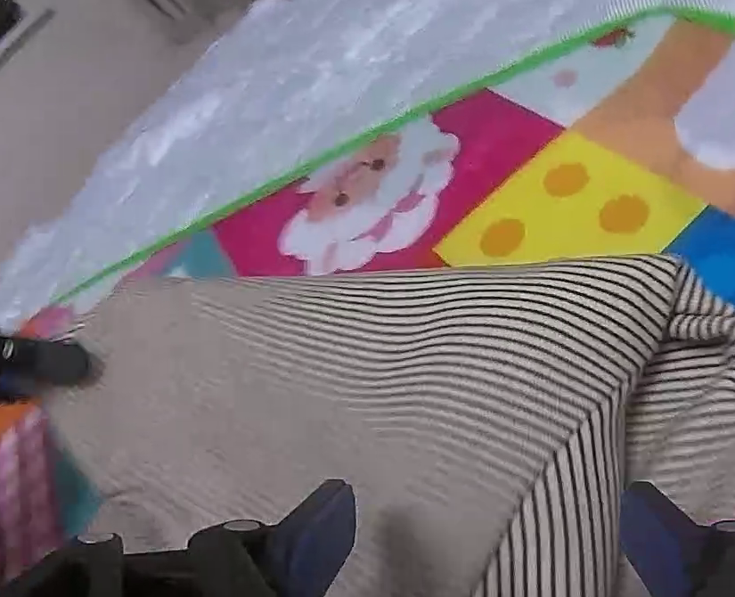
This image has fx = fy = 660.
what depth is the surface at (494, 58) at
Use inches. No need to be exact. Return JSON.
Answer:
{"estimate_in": 17}
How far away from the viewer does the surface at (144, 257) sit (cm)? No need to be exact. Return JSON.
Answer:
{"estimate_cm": 51}
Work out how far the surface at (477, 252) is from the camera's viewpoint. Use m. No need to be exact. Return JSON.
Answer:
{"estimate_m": 0.30}
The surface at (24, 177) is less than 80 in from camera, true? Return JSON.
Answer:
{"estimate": true}
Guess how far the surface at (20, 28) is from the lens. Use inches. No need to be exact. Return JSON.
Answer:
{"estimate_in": 58}
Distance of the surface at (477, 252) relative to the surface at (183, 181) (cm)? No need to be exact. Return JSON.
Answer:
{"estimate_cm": 36}
